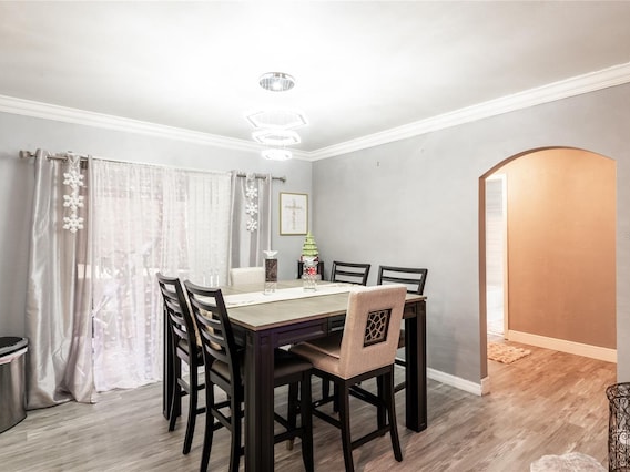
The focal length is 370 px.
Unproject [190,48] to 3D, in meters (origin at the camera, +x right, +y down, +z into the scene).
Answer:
(-0.74, -1.12, 2.21)

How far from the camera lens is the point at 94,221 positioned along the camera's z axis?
3.34 meters

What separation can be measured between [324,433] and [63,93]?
326 cm

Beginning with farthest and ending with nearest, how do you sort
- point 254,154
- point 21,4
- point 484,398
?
point 254,154 → point 484,398 → point 21,4

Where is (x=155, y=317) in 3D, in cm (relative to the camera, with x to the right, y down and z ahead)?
(-158, 81, 368)

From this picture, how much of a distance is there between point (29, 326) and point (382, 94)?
3414mm

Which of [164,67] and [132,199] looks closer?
[164,67]

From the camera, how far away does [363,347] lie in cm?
217

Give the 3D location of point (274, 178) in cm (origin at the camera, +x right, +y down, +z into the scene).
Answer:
(-51, -72, 467)

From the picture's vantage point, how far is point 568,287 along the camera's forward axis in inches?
173

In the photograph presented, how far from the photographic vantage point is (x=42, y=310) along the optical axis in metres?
3.07

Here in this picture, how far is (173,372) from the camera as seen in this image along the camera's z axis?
2779 millimetres

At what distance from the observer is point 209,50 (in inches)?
88.3

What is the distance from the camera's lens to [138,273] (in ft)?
11.8

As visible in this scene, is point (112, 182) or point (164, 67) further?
point (112, 182)

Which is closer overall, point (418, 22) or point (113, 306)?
point (418, 22)

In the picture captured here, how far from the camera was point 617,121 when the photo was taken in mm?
2588

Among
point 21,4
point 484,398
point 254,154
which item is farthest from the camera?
point 254,154

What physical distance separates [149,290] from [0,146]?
1.70m

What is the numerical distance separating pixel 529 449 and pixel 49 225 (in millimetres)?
3984

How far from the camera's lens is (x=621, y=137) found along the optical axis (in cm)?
257

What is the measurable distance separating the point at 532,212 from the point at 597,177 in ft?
2.44

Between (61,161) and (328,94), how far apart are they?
237 centimetres
